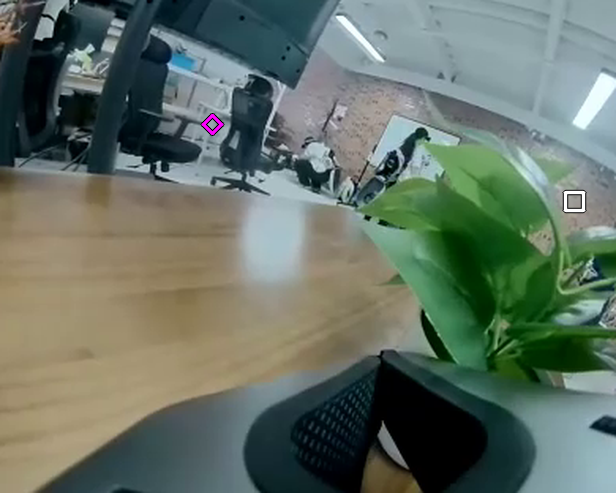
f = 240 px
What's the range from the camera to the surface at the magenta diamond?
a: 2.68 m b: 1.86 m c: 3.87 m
a
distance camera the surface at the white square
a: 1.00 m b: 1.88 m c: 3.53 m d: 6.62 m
b
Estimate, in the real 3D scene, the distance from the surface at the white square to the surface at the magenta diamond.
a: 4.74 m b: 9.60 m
a
